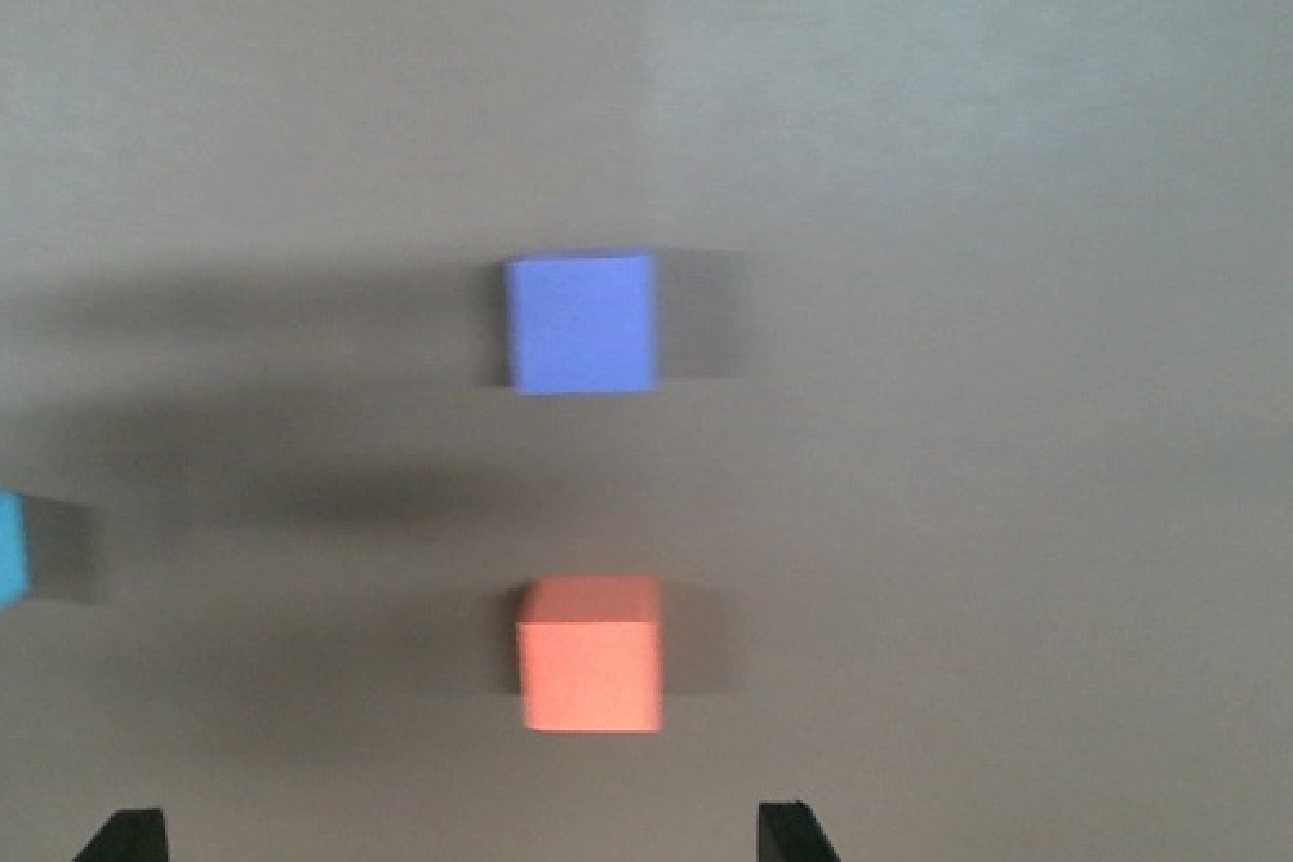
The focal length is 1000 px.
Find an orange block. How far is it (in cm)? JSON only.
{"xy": [589, 628], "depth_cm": 48.9}
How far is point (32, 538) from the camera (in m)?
0.585
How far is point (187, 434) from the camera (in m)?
0.552
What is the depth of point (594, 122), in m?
0.472
